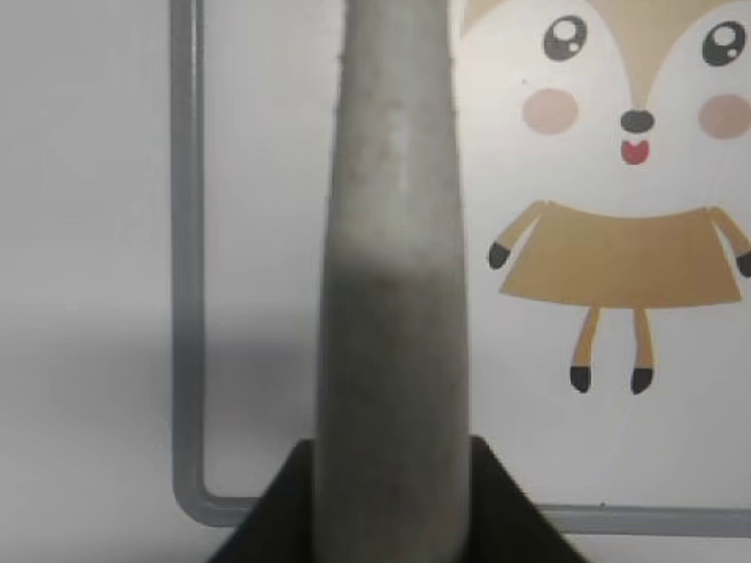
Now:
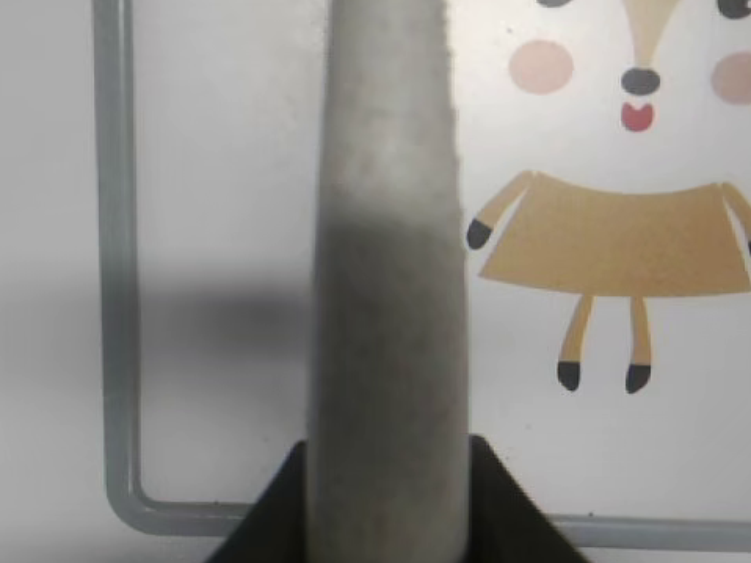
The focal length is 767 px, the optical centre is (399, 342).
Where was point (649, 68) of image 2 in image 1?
[645, 110]
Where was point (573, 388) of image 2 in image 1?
[584, 390]
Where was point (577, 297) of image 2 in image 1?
[586, 309]
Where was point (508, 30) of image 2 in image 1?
[521, 80]
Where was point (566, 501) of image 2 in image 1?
[580, 492]
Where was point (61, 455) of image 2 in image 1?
[133, 457]
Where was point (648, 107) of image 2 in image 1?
[644, 143]
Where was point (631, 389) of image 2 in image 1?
[635, 390]
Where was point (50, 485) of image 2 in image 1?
[123, 484]
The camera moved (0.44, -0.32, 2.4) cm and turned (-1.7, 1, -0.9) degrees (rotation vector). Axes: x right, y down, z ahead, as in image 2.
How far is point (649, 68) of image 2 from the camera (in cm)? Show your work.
In image 1: (645, 110)
Lens distortion: small
Corrected for the turn = (645, 110) rotated by (1.7, -1, 0.9) degrees = (636, 90)
Disparity in y = 90 - 68 = 22 px
Pixels from centre = 90 - 342 = -252 px
Depth = (focal length * move down - pixels from centre * move ahead) / disparity = (767 * (-0.32) - (-252) * 2.4) / 22 = (-245.44 - (-604.8)) / 22 = 359.36 / 22 = 16.3 cm
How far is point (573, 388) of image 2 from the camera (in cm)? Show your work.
In image 1: (584, 390)
Lens distortion: small
Corrected for the turn = (584, 390) rotated by (1.7, -1, 0.9) degrees = (569, 370)
Disparity in y = 370 - 388 = -18 px
Pixels from centre = 370 - 342 = 28 px
Depth = (focal length * move down - pixels from centre * move ahead) / disparity = (767 * (-0.32) - 28 * 2.4) / (-18) = (-245.44 - 67.2) / (-18) = -312.64 / (-18) = 17.4 cm
